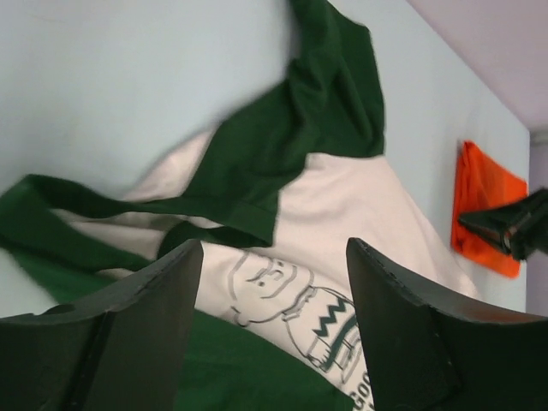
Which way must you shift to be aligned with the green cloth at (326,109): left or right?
My answer: right.
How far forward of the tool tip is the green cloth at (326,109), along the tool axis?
Approximately 9.9 inches.
